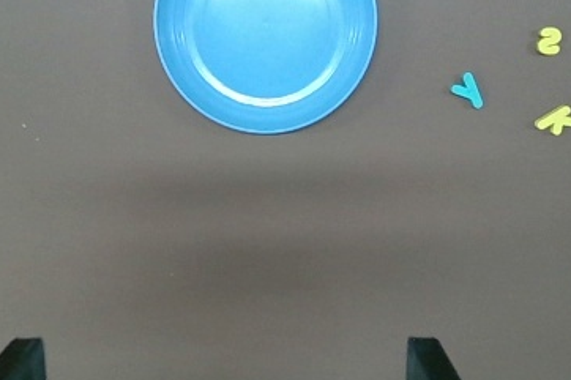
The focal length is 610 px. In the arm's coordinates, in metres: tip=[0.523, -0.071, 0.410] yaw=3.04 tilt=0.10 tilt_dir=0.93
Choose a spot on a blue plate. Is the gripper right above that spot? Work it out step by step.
Blue plate: pixel (267, 7)
Where the gripper would land: (277, 113)
Gap right in the picture ≈ -0.009 m
Gap up in the picture ≈ 0.096 m
Picture right, in the arm's axes = (cos(yaw), sin(yaw)) = (cos(3.04), sin(3.04)) = (-0.995, 0.101)
Picture up, in the arm's axes = (-sin(yaw), cos(yaw)) = (-0.101, -0.995)
Move = gap right × picture right + gap up × picture up = -0.009 × (-0.995, 0.101) + 0.096 × (-0.101, -0.995) = (-0.001, -0.096) m
New position = tip + move = (0.523, -0.071) + (-0.001, -0.096) = (0.522, -0.167) m
Distance to move = √((-0.001)² + (-0.096)²) = 0.096 m
Lined up (within 0.02 m)? 0.096 ≥ 0.02, so no
